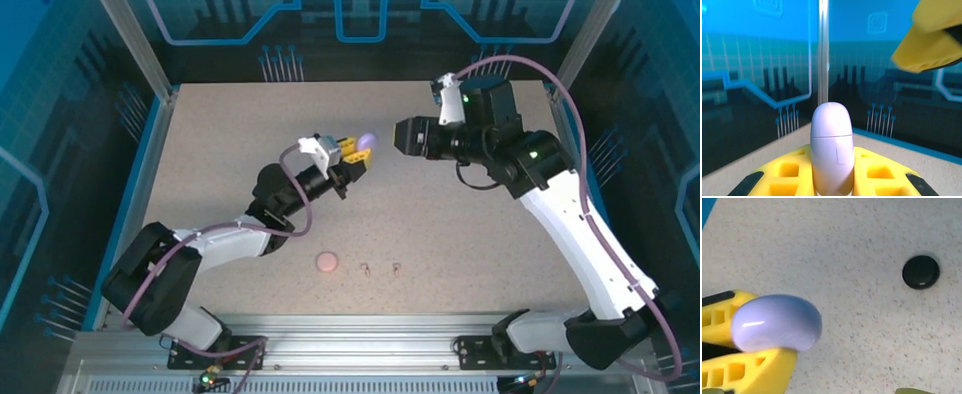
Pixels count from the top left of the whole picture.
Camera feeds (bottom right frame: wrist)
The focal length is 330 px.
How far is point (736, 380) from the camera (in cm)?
17.7
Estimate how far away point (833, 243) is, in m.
0.556
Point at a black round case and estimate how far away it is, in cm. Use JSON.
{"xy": [920, 271], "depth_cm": 43.9}
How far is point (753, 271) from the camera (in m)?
0.631
